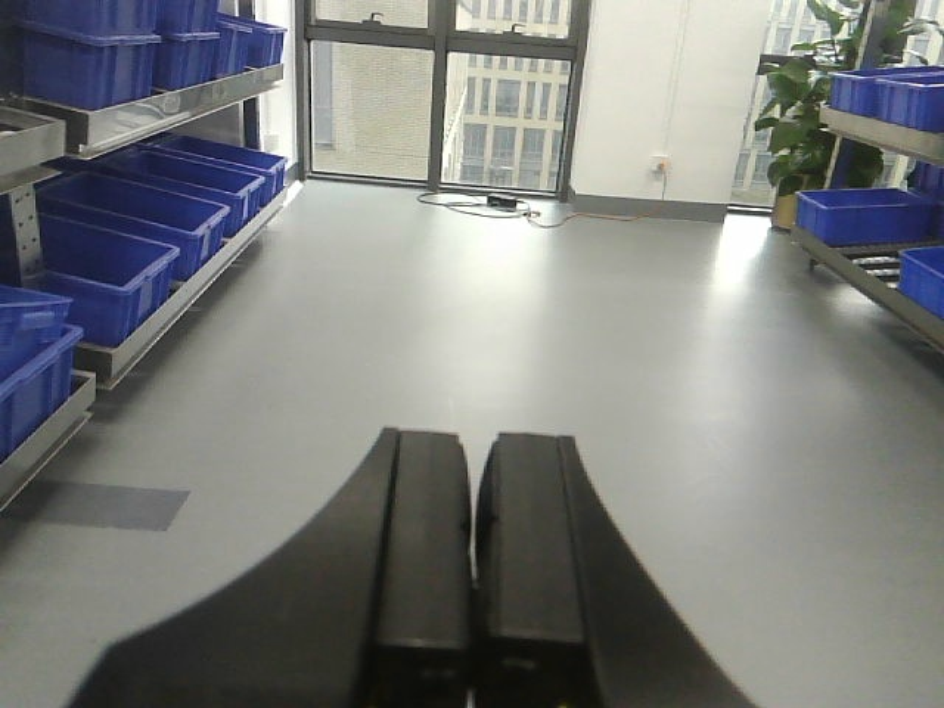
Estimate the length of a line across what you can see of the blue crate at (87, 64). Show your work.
Real size ≈ 14.5 cm
Endpoints: (83, 107), (91, 35)
Size in pixels = sqrt((91 - 83)^2 + (107 - 35)^2) = 72 px
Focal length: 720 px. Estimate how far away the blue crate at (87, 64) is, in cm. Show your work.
Distance = focal length * real size / size in pixels = 720 * 14.5 / 72 = 145.0 cm
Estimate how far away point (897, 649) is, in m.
1.288
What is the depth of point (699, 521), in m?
1.576
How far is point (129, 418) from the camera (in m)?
1.803
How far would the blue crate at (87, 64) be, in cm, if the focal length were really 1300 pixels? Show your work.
Distance = focal length * real size / size in pixels = 1300 * 14.5 / 72 = 261.8 cm
